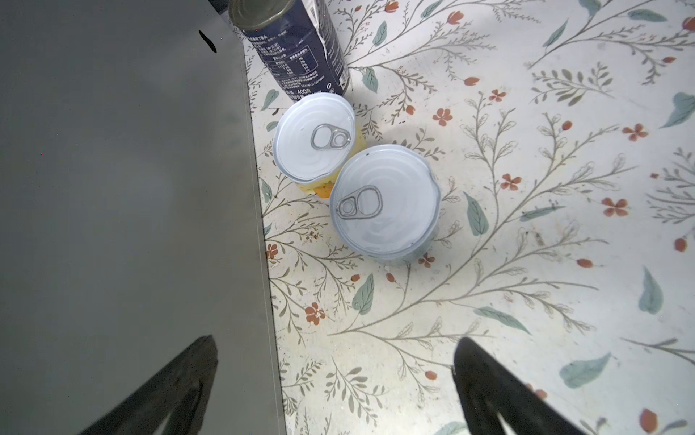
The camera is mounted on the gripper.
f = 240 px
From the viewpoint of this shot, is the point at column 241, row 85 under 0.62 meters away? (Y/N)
Y

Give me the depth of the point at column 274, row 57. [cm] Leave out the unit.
21.3

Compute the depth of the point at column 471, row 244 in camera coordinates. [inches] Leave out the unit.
7.6

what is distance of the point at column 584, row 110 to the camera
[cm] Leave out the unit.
18.9

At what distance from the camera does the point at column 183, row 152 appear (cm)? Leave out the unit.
19.7

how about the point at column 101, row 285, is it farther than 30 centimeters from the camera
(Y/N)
N

